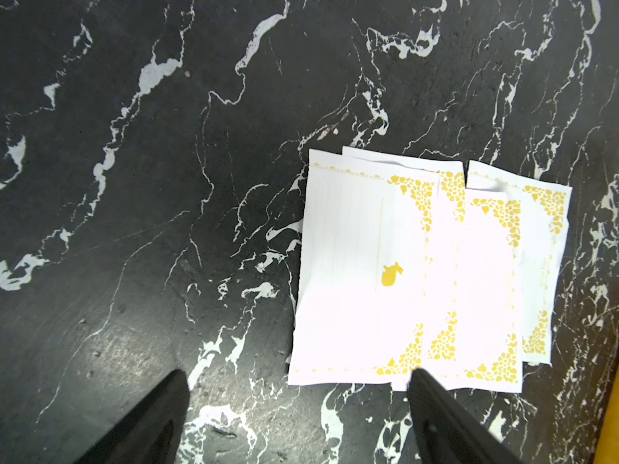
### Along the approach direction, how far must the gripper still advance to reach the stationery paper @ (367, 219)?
10.6 cm

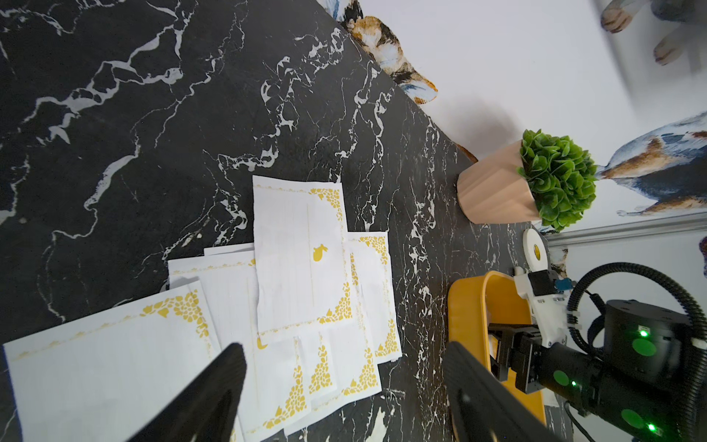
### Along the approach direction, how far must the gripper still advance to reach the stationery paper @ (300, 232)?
15.5 cm

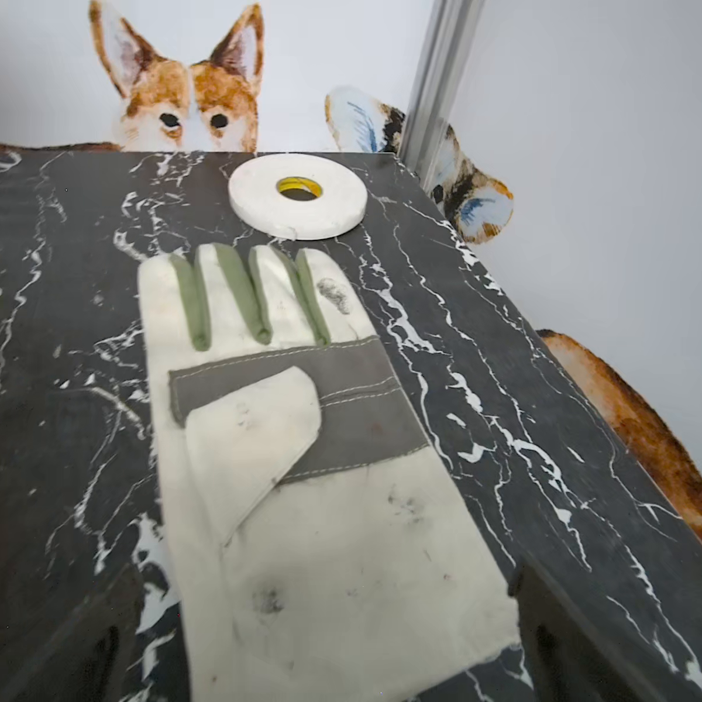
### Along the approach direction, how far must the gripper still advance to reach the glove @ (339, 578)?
4.4 cm

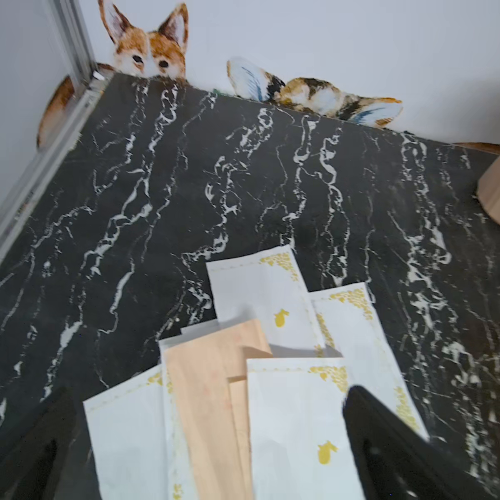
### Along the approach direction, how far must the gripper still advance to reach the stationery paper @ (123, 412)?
10.6 cm

